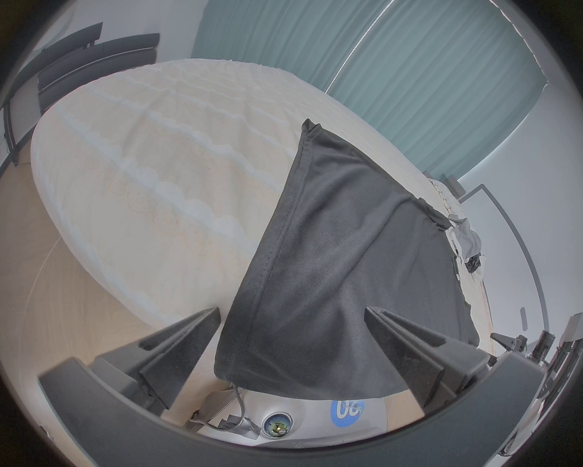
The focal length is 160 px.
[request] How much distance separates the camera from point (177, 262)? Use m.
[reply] Roughly 0.086 meters from the viewpoint.
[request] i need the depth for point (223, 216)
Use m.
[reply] 0.114 meters.
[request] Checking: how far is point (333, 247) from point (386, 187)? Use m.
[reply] About 0.262 meters.
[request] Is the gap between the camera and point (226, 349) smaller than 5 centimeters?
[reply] No
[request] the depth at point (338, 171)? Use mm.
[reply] The depth is 223 millimeters.
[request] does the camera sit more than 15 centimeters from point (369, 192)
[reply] Yes
